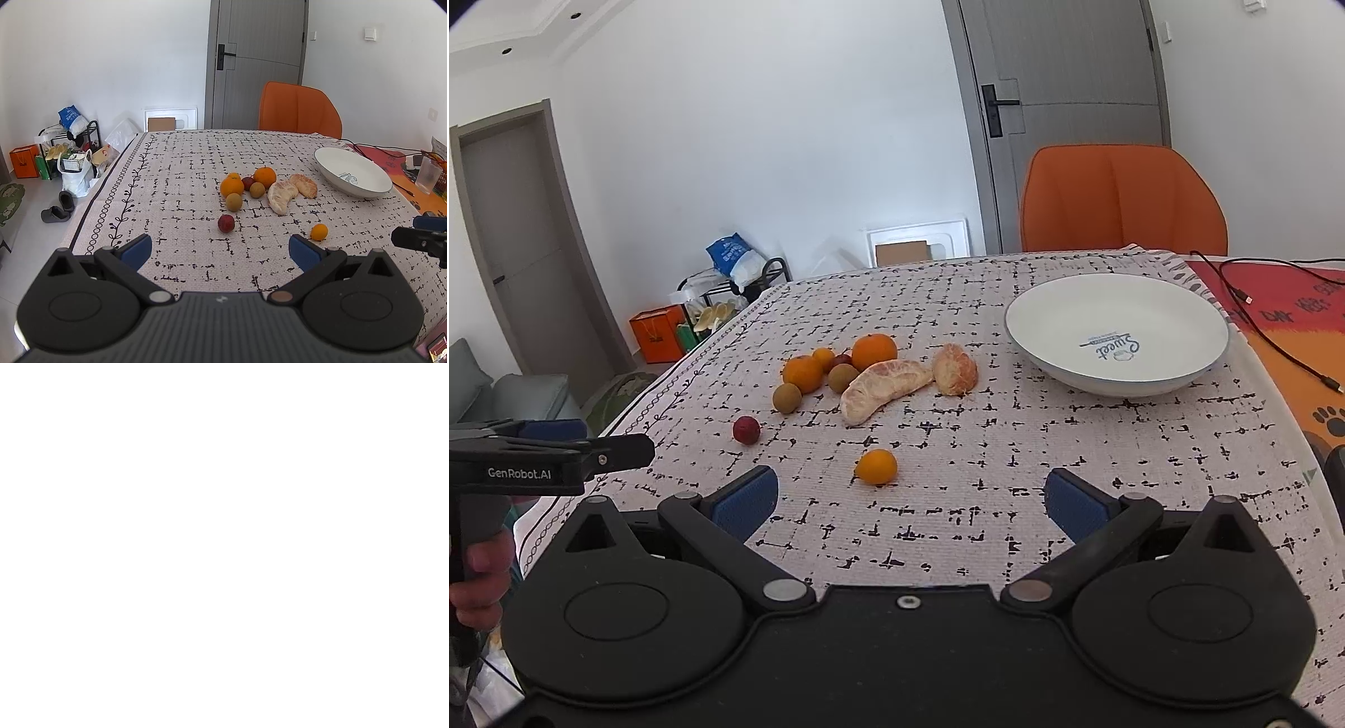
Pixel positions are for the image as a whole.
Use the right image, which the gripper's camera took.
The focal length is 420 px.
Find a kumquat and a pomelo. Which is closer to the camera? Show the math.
Kumquat: pixel (876, 466), depth ~ 26.9 cm
Pomelo: pixel (883, 387), depth ~ 35.5 cm
Comparison: 26.9 < 35.5
Answer: kumquat
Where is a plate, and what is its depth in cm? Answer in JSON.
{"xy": [1116, 335], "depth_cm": 36.8}
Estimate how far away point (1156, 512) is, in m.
0.076
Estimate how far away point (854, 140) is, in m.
1.666
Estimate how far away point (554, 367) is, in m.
1.891
